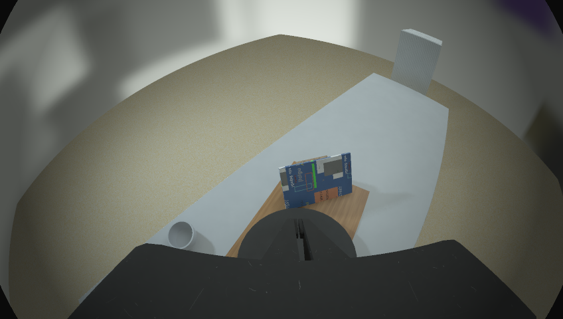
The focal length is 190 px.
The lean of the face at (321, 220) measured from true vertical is 70°.
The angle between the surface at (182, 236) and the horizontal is 0°.
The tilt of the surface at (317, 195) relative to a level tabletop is 58°.
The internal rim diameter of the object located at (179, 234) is 6.7 cm.
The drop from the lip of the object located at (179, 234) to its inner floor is 2.9 cm.
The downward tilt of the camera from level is 48°.
